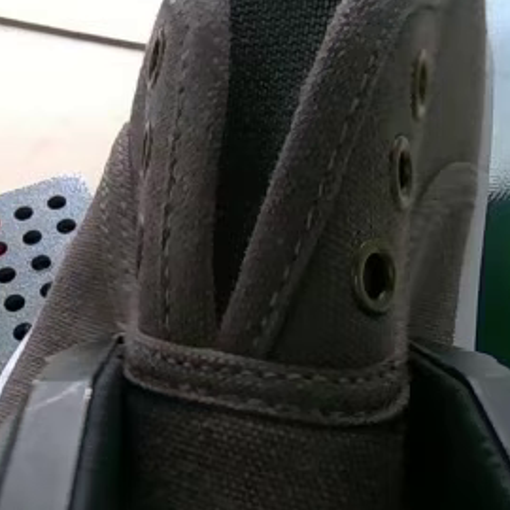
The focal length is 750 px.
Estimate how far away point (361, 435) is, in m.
0.077
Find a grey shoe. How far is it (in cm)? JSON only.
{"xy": [271, 237], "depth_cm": 7.7}
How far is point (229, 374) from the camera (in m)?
0.078
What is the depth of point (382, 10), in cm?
7.6
